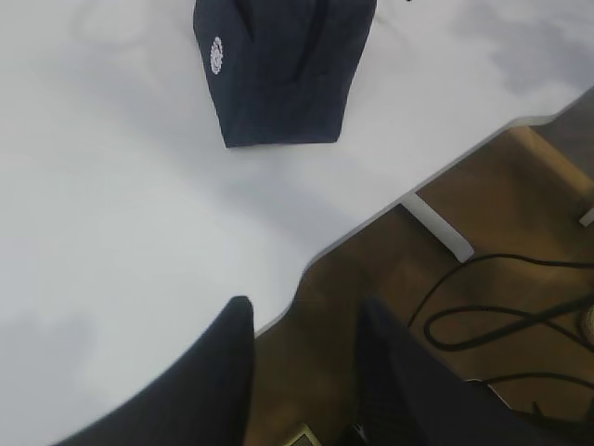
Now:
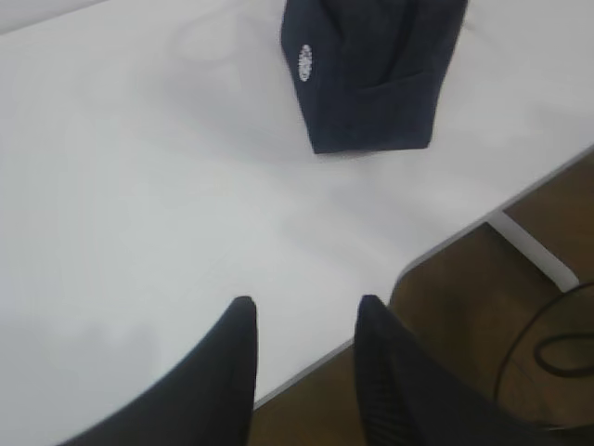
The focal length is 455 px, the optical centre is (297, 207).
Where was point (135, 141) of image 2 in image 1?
[33, 130]
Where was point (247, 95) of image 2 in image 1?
[157, 81]
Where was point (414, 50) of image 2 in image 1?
[321, 51]
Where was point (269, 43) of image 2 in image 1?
[180, 25]
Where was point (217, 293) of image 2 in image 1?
[127, 292]
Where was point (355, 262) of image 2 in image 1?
[266, 256]
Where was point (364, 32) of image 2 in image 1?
[272, 32]
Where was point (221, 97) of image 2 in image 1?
[128, 82]
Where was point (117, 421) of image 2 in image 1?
on the gripper
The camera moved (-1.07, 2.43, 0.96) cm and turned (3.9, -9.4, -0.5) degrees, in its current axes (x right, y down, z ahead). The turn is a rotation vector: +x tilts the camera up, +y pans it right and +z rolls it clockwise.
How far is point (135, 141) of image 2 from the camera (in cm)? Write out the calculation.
Match in image 1: (33, 130)
Lens distortion: small
With the camera's turn undone = (33, 130) rotated by (-3.9, 9.4, 0.5) degrees = (127, 164)
Shift in y = 164 − 141 = 23 px
Pixels from centre = 164 − 207 = -43 px
Depth = (focal length × move down − pixels from centre × move ahead) / shift = (455 × 2.43 − (-43) × 0.96) / 23 = (1105.65 − (-41.28)) / 23 = 1146.93 / 23 = 49.9 cm
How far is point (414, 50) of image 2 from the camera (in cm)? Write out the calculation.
Match in image 1: (321, 51)
Lens distortion: small
With the camera's turn undone = (321, 51) rotated by (-3.9, 9.4, 0.5) degrees = (397, 82)
Shift in y = 82 − 50 = 32 px
Pixels from centre = 82 − 207 = -125 px
Depth = (focal length × move down − pixels from centre × move ahead) / shift = (455 × 2.43 − (-125) × 0.96) / 32 = (1105.65 − (-120)) / 32 = 1225.65 / 32 = 38.3 cm
